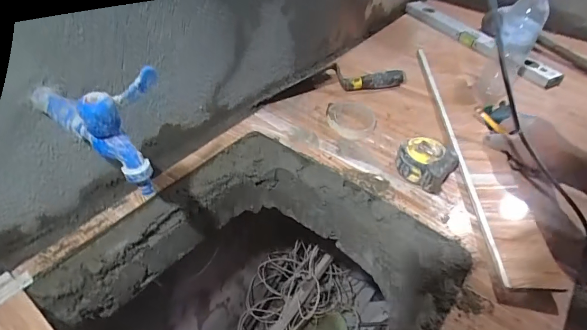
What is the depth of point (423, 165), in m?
0.546
